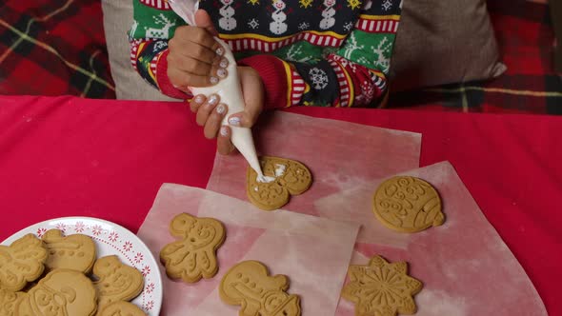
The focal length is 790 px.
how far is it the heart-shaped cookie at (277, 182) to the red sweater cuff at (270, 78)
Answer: 134 mm
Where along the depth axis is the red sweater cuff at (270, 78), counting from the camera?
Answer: 931 mm
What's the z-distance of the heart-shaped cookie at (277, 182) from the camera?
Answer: 873 mm
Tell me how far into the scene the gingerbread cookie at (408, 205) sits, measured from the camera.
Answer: 860 mm
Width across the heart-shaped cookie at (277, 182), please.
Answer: 71 mm
